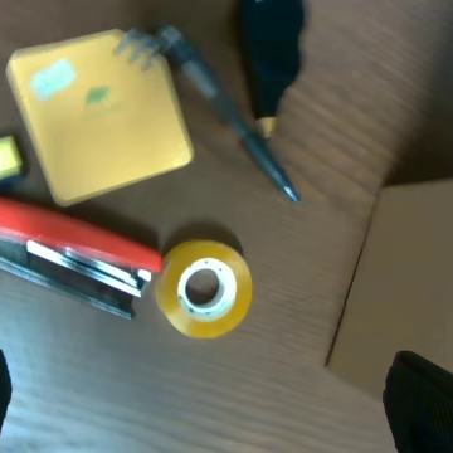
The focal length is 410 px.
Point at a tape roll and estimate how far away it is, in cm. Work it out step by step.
Location: (206, 320)
Edge pixels: (204, 240), (204, 337)
Apparent span = 337 - 240 = 97 px
Real span ≈ 5.6 cm
Distance from the camera = focal length × real span / apparent span = 410 × 5.6 / 97 = 23.7 cm
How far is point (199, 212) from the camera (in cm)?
25.1
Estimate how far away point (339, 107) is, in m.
0.279
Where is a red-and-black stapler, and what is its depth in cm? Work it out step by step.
Location: (33, 240)
Edge pixels: (43, 285), (69, 216)
Apparent span = √((69 - 43)² + (285 - 216)²) = 74 px
Real span ≈ 3.8 cm
Distance from the camera = focal length × real span / apparent span = 410 × 3.8 / 74 = 21.1 cm
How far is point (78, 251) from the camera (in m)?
0.213
